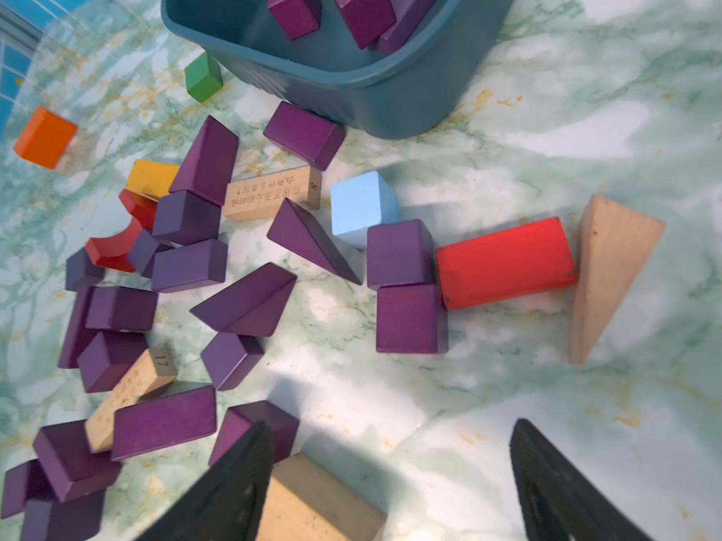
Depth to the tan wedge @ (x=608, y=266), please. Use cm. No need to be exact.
11 centimeters
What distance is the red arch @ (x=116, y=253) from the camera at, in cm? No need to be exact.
27 centimeters
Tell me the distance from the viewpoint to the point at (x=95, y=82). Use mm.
394 millimeters
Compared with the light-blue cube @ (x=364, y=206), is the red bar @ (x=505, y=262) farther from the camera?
nope
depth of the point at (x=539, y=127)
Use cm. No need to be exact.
16 centimeters
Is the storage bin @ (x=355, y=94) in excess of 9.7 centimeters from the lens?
yep
